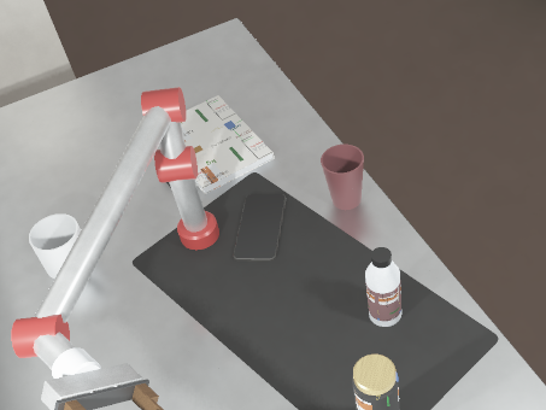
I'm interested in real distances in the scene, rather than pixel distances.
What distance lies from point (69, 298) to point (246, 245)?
1.276 feet

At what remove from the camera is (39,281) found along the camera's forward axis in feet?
4.649

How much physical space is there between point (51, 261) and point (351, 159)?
1.793 feet

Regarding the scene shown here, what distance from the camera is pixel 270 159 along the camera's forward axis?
154.6 cm

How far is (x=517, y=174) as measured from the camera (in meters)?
2.615

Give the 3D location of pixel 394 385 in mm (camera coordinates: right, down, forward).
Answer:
(158, 234, 1012)

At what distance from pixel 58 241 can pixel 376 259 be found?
2.026 ft

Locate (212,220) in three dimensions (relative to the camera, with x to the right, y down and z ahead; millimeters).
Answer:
(-106, 27, 1408)

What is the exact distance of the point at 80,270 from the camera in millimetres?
1099

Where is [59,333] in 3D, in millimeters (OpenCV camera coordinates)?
(-279, 168, 1049)

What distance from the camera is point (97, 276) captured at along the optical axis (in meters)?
1.405

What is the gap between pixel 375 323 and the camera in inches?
48.96

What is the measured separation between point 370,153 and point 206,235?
1.489m

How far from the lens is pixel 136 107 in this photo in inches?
67.69

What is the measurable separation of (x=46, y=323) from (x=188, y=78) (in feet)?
2.767

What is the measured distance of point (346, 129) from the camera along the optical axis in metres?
2.892

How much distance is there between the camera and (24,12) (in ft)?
6.253
